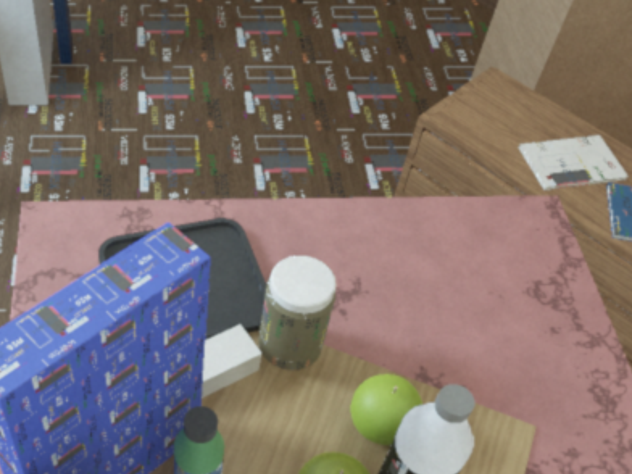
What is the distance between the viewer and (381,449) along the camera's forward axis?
871 mm

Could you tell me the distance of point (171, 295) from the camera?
2.066 ft

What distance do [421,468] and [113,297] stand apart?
0.310 m

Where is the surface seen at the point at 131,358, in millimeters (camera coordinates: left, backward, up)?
(146, -639, -96)

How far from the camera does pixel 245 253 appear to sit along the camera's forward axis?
1.024 metres

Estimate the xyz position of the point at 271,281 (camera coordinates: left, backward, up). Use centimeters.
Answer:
(4.6, -85.0, -4.6)

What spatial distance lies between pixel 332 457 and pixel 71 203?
0.494 metres

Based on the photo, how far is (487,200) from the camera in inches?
45.43

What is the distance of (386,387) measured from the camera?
0.844 m

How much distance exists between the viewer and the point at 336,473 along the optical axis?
0.766 metres

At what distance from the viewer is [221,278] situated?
0.993m

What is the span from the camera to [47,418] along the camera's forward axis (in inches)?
23.35

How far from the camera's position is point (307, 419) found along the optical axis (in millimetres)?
881

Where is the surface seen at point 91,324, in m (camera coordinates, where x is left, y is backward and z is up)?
(0.162, -0.582, -0.063)
